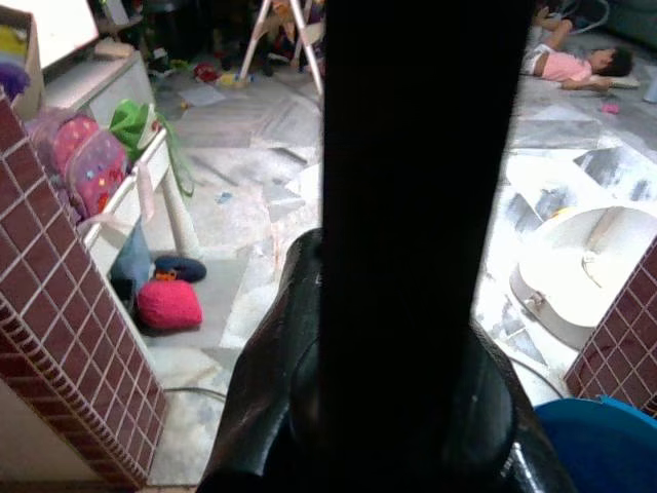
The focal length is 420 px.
What distance separates the spot at pixel (99, 324) from the pink bag at (169, 304)? Answer "skip" if you can't see it.
37.1 cm
